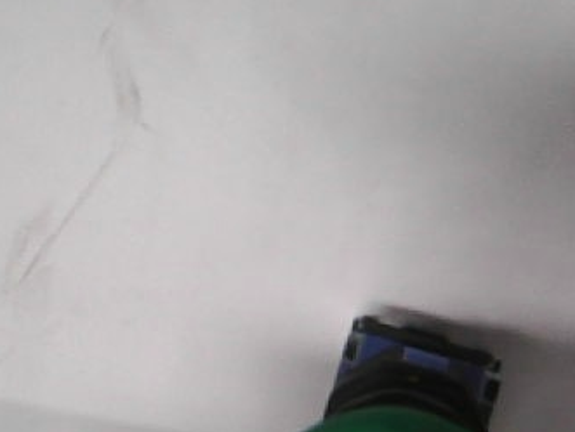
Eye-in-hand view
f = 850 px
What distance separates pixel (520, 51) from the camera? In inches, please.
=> 6.9 in
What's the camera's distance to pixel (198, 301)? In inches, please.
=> 7.4 in
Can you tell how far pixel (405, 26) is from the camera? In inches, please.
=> 7.1 in
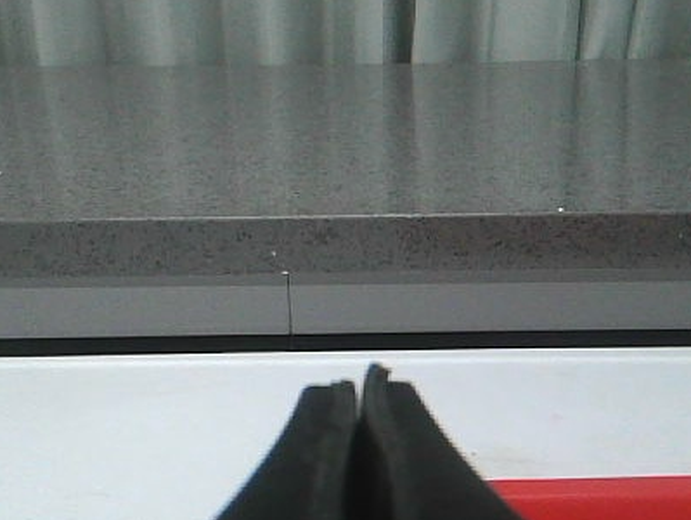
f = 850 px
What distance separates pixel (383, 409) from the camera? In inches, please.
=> 4.3 in
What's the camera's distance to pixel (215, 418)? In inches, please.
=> 19.8 in
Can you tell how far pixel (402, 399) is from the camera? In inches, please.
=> 4.5 in
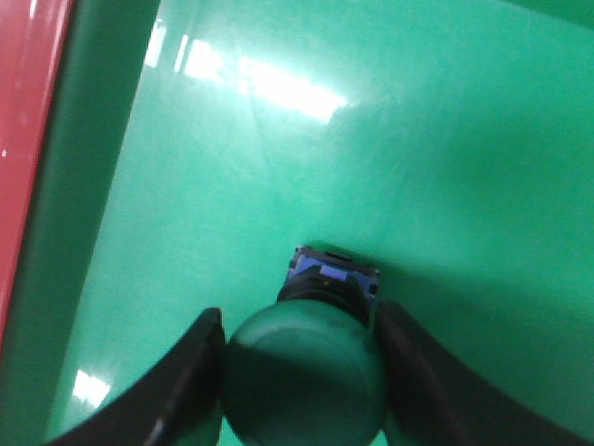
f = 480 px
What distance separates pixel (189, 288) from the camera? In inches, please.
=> 7.5 in
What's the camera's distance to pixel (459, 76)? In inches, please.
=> 6.3 in
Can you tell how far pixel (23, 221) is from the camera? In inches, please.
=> 6.3 in
